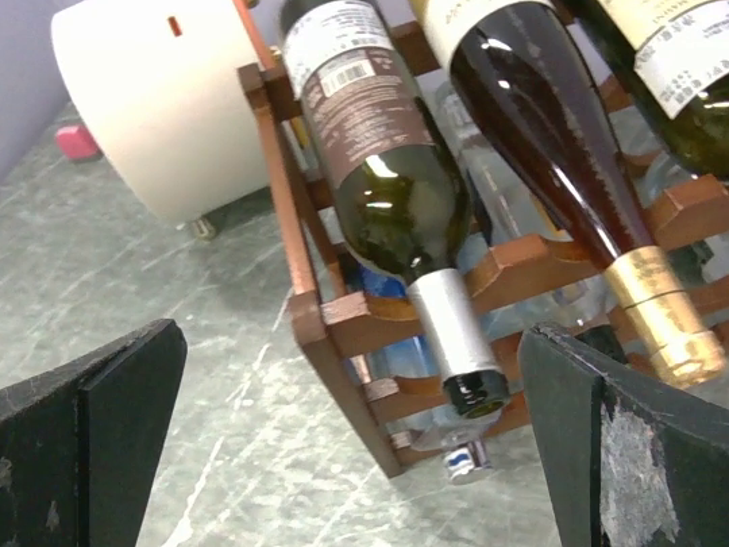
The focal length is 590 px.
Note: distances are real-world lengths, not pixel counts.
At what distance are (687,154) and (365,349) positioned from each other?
0.675ft

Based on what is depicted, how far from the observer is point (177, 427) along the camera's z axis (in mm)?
572

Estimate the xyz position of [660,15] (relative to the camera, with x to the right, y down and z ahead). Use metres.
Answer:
(0.164, -0.142, 0.316)

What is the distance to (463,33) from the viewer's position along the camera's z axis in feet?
1.115

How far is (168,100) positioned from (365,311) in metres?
0.334

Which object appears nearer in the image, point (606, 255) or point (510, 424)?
point (606, 255)

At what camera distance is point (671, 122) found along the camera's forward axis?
31.3 cm

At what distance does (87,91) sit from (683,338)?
49.7 cm

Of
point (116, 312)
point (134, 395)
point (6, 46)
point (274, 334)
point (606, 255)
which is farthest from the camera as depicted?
point (6, 46)

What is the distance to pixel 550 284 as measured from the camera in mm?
314

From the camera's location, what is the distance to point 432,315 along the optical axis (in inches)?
11.17

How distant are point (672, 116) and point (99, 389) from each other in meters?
0.315

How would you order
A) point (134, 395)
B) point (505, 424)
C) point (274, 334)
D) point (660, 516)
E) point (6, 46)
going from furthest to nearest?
point (6, 46) → point (274, 334) → point (505, 424) → point (134, 395) → point (660, 516)

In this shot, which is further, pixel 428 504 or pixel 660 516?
pixel 428 504

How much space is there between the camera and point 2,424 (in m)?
0.082

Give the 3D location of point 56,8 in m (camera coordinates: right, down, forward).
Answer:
(-0.474, -0.406, 0.891)

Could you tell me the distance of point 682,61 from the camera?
30.4 centimetres

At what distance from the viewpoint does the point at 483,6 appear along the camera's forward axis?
334 millimetres

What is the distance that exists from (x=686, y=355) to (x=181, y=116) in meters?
0.449

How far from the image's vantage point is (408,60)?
0.424m

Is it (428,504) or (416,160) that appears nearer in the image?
(416,160)

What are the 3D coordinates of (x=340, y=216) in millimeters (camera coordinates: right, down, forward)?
(-12, -30, 313)

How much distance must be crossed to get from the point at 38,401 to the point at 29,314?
27.17 inches
